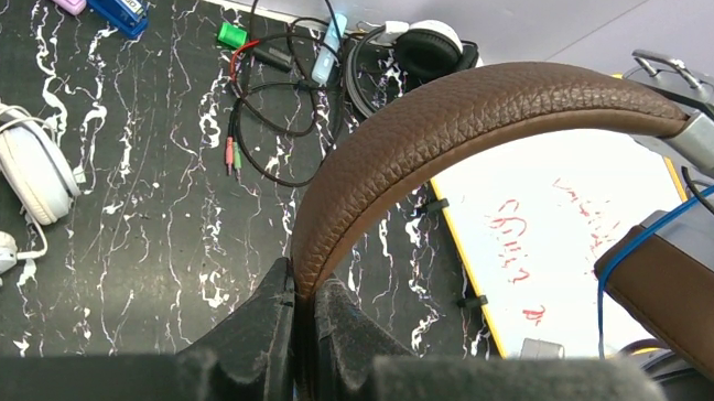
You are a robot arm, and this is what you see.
Prompt: A hand reaching in from which edge of the photo is more likely to knock the yellow-rimmed whiteboard at (549, 196), left or right?
Response: right

Prompt: To move the white ear cup at (26, 165) away from the middle of the image, do I slide it left or right?
Response: left

